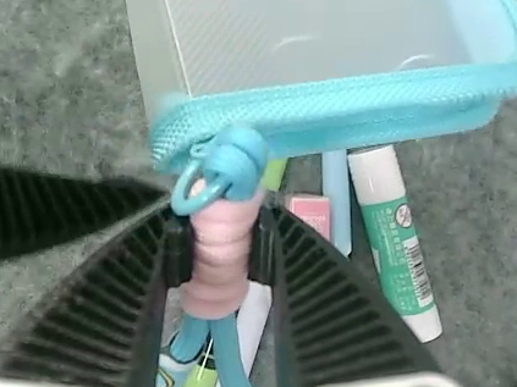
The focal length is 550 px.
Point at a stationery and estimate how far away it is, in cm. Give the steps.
Location: (395, 227)
Endpoints: (373, 252), (418, 240)
Size in pixels = √((418 - 373)² + (252 - 240)²) = 47 px
Actual size ≈ 1.9 cm
Depth = focal length × actual size / size in pixels = 550 × 1.9 / 47 = 22.2 cm
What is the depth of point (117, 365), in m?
0.084
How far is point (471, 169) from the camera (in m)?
0.248
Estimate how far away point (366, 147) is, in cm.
23.6
